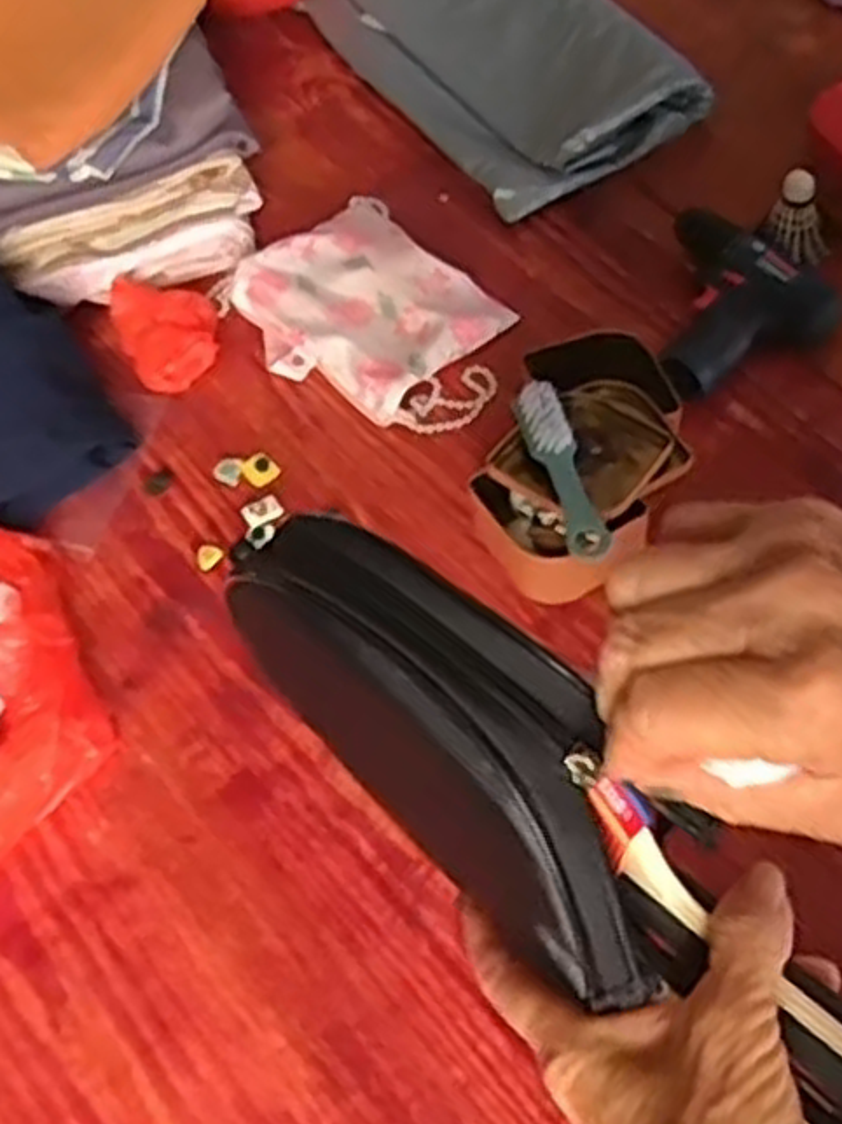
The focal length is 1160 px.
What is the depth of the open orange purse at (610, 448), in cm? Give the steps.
Opposite edges: (646, 345), (506, 574)
True size ≈ 19.8 cm
Size in pixels = √((646 - 506)² + (574 - 345)²) = 268 px
Depth = focal length × true size / size in pixels = 1160 × 19.8 / 268 = 85.7 cm
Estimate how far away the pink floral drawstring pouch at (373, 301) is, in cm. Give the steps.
Opposite edges: (242, 259), (449, 429)
True size ≈ 22.3 cm
Size in pixels = √((449 - 242)² + (429 - 259)²) = 268 px
Depth = focal length × true size / size in pixels = 1160 × 22.3 / 268 = 96.5 cm
